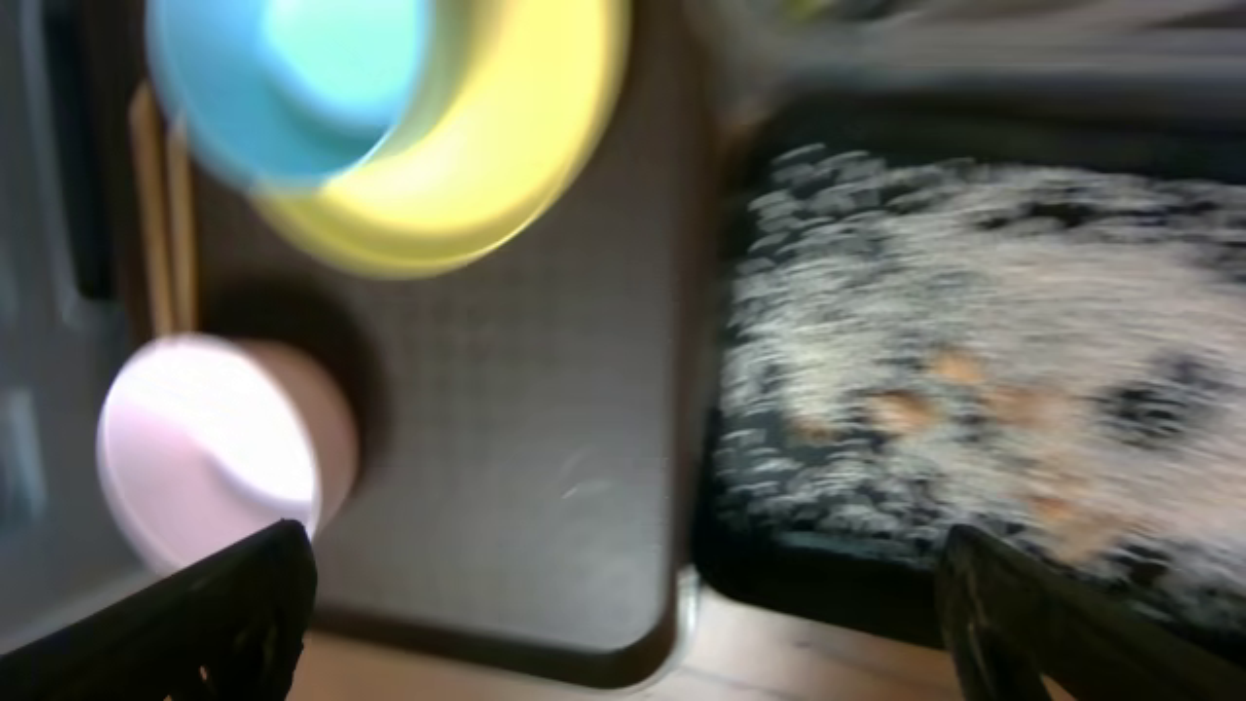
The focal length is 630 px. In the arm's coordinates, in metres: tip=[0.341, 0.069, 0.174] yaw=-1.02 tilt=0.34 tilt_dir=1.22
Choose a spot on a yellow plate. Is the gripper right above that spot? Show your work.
Yellow plate: at (425, 207)
Going straight down, the gripper lands at: (712, 364)
Error right in the image: about -0.129 m
Error up in the image: about 0.067 m
Image right, in the arm's axes = (cos(yaw), sin(yaw)) = (cos(-1.02), sin(-1.02)) = (0.523, -0.852)
Image up, in the arm's axes = (-sin(yaw), cos(yaw)) = (0.852, 0.523)
Move = error right * image right + error up * image up = -0.129 * (0.523, -0.852) + 0.067 * (0.852, 0.523) = (-0.010, 0.145) m
Target = tip + move = (0.341, 0.069) + (-0.010, 0.145) = (0.331, 0.214) m
Length of the move = sqrt((-0.010)^2 + 0.145^2) = 0.145 m
Lined up (within 0.02 m)? 0.145 >= 0.02, so no
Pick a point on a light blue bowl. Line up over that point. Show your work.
Light blue bowl: at (293, 76)
Going straight down, the gripper lands at: (712, 364)
Error right in the image: about -0.191 m
Error up in the image: about 0.125 m
Image right, in the arm's axes = (cos(yaw), sin(yaw)) = (cos(-1.02), sin(-1.02)) = (0.523, -0.852)
Image up, in the arm's axes = (-sin(yaw), cos(yaw)) = (0.852, 0.523)
Move = error right * image right + error up * image up = -0.191 * (0.523, -0.852) + 0.125 * (0.852, 0.523) = (0.007, 0.228) m
Target = tip + move = (0.341, 0.069) + (0.007, 0.228) = (0.348, 0.297) m
Length of the move = sqrt(0.007^2 + 0.228^2) = 0.228 m
Lined up before the move (within 0.02 m)? 0.228 >= 0.02, so no
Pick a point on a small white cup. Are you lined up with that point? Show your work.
Small white cup: at (226, 439)
Going straight down, the gripper lands at: (712, 364)
Error right in the image: about -0.256 m
Error up in the image: about -0.053 m
Image right, in the arm's axes = (cos(yaw), sin(yaw)) = (cos(-1.02), sin(-1.02)) = (0.523, -0.852)
Image up, in the arm's axes = (-sin(yaw), cos(yaw)) = (0.852, 0.523)
Move = error right * image right + error up * image up = -0.256 * (0.523, -0.852) + (-0.053) * (0.852, 0.523) = (-0.179, 0.190) m
Target = tip + move = (0.341, 0.069) + (-0.179, 0.190) = (0.162, 0.259) m
Length of the move = sqrt((-0.179)^2 + 0.190^2) = 0.261 m
Lined up (within 0.02 m)? 0.261 >= 0.02, so no
